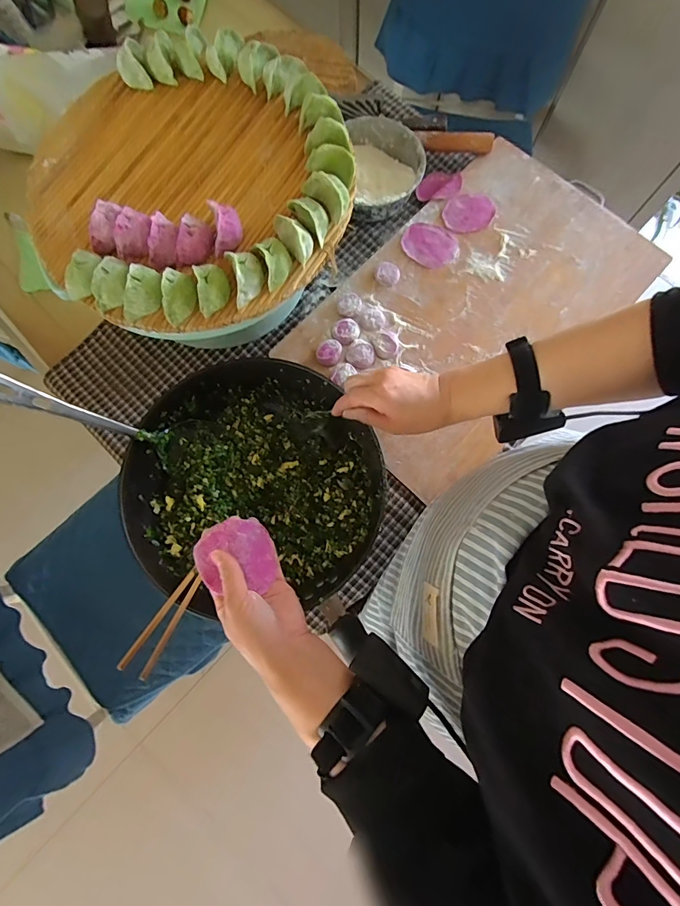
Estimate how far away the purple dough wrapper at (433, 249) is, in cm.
68.0
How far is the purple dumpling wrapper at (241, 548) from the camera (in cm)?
44.6
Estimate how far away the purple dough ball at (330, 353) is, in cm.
64.6
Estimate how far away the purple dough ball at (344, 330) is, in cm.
65.0
